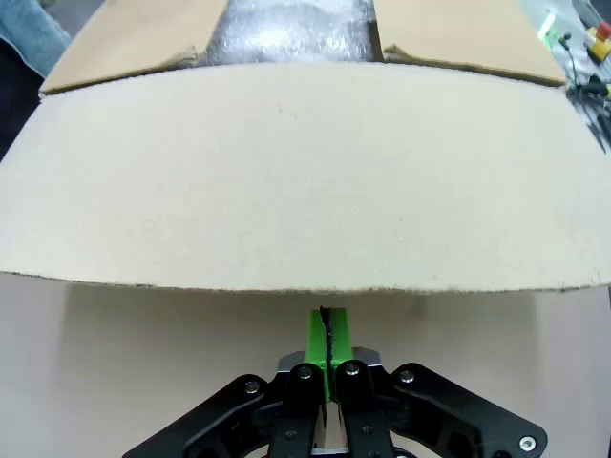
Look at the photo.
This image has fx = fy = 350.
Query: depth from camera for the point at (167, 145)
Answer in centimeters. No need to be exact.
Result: 13
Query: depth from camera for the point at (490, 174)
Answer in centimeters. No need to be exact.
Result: 12
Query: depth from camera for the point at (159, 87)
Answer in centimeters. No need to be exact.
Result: 15
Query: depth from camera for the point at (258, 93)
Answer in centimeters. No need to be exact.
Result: 14
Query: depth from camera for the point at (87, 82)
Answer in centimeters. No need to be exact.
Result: 17
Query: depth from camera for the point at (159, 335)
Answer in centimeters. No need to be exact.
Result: 21
